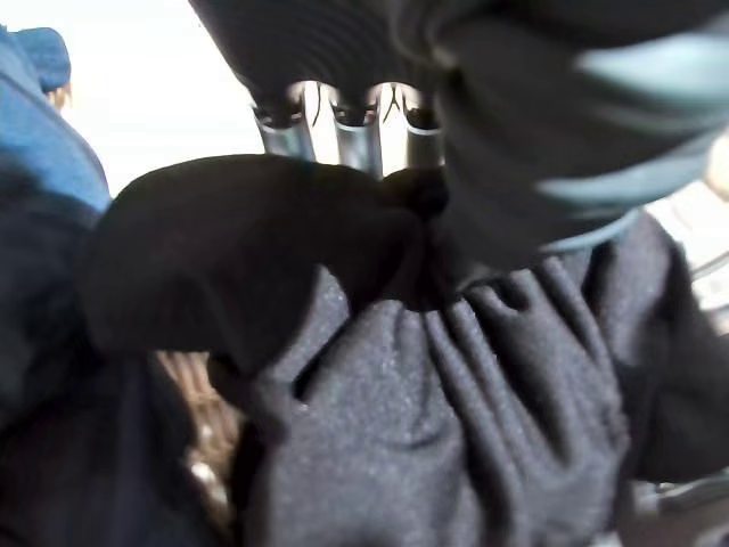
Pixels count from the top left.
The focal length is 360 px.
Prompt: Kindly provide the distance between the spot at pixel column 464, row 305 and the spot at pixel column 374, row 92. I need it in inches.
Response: 2.4 in

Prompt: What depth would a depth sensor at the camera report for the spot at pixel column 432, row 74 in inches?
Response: 2.8 in

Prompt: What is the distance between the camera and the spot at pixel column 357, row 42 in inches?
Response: 2.6 in

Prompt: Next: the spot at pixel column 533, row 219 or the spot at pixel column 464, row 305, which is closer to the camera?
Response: The spot at pixel column 533, row 219

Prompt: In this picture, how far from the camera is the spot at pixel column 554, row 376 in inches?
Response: 3.2 in

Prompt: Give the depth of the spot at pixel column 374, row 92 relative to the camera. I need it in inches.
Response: 3.7 in

